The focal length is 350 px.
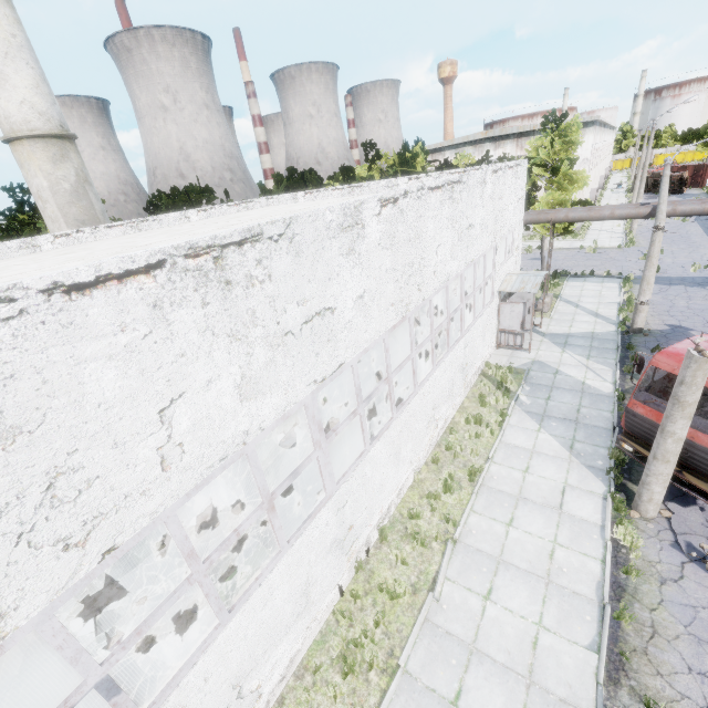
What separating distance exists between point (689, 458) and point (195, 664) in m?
10.2

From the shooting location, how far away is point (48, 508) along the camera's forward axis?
10.6 ft

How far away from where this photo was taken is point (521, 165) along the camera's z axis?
53.2 ft

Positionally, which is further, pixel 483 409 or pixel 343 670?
pixel 483 409

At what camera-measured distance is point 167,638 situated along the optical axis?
25.1 feet

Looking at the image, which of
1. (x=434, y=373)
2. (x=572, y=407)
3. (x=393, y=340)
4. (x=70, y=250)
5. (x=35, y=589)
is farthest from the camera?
(x=393, y=340)

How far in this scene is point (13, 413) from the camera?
2.94 m

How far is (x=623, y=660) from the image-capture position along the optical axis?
20.9ft

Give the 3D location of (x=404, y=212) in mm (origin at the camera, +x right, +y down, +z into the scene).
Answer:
(1120, -3138, 7875)

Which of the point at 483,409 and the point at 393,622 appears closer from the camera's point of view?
the point at 393,622

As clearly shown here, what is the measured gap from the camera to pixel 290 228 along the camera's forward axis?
16.9ft

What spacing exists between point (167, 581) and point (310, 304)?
8.17 m

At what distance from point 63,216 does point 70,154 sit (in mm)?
3042

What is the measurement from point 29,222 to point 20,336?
2637 cm

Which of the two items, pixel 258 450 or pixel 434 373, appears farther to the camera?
pixel 258 450

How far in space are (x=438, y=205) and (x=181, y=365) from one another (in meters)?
7.85

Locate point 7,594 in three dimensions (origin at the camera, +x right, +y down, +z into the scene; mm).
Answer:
(-3014, 2091, 3076)

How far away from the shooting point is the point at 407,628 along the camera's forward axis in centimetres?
728

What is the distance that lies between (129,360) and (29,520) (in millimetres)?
1601

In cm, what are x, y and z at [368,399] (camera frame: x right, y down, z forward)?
(33, 102, 786)

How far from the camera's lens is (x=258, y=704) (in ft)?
20.2

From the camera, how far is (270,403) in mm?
5340

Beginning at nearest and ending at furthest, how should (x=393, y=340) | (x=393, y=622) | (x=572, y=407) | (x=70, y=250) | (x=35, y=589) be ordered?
(x=35, y=589) < (x=393, y=622) < (x=572, y=407) < (x=70, y=250) < (x=393, y=340)
